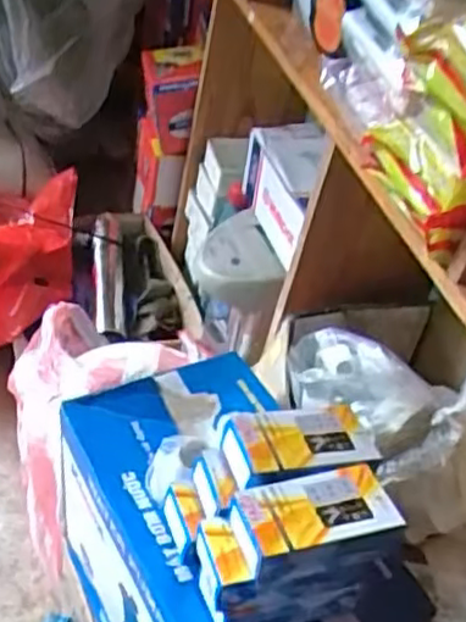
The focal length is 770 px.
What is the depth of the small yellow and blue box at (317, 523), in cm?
54.6
